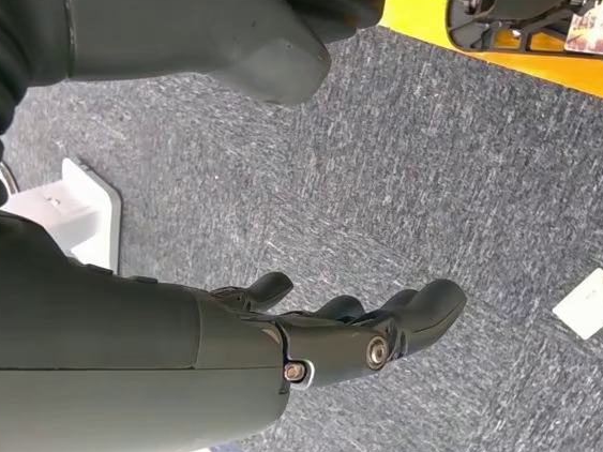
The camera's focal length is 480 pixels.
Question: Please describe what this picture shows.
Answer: The picture shows a dark robotic hand with jointed fingers extended over a speckled grey carpet, with a white object at the left, a pale flat item at the right and part of an orange-yellow surface in the upper right corner.

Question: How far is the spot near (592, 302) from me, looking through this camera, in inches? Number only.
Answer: 21.2

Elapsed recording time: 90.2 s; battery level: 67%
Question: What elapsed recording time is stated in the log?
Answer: The stated elapsed recording time is 90.2 seconds.

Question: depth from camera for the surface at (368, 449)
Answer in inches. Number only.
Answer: 33.8

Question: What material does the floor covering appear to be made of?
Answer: The floor covering appears to be made of woven or tufted carpet fibre.

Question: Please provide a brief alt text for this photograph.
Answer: Dark robotic hand above a grey carpet

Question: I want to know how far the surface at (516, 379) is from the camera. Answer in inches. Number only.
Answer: 24.7

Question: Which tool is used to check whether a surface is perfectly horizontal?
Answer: A spirit level

